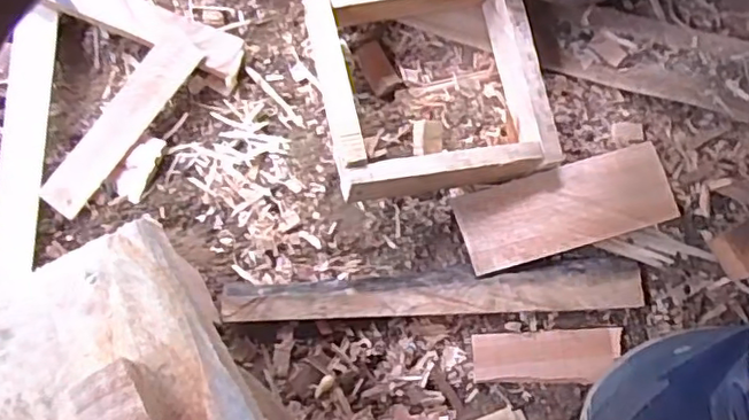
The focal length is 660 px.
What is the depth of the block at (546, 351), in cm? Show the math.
Edges: (472, 361), (621, 354)
Real size: about 10.2 cm
Size in pixels = sqrt((621 - 472)^2 + (361 - 354)^2) = 149 px
Depth = focal length * real size / size in pixels = 660 * 10.2 / 149 = 45.2 cm
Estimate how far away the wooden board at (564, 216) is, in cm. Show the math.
Edges: (463, 238), (667, 177)
Real size: about 15.2 cm
Size in pixels = sqrt((667 - 463)^2 + (238 - 177)^2) = 213 px
Depth = focal length * real size / size in pixels = 660 * 15.2 / 213 = 47.1 cm
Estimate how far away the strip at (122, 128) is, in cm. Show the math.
Edges: (188, 40), (53, 208)
Real size: about 15.5 cm
Size in pixels = sqrt((188 - 53)^2 + (208 - 40)^2) = 216 px
Depth = focal length * real size / size in pixels = 660 * 15.5 / 216 = 47.4 cm
